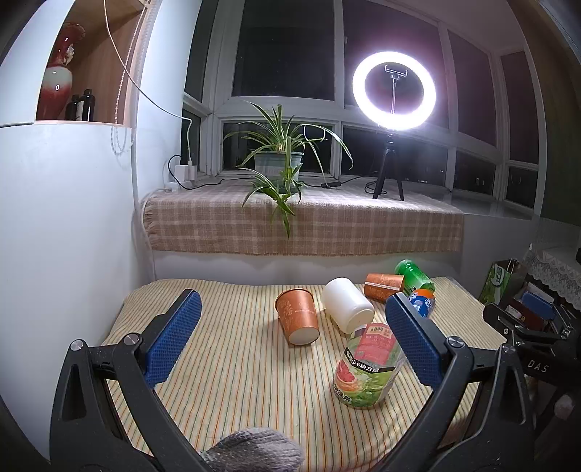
[INFO] viewer distance to point 235,247: 53.4 centimetres.
[INFO] foreground pick, point 239,224 vs point 396,326: Point 396,326.
[INFO] point 309,182 camera range: 88.3 centimetres.
[INFO] depth at point 225,298: 45.5 centimetres.
[INFO] Euclidean distance point 178,229 to point 239,224: 15.8 centimetres.
